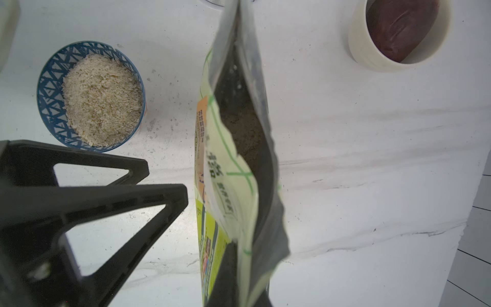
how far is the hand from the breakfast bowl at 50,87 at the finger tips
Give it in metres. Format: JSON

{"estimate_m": 0.265}

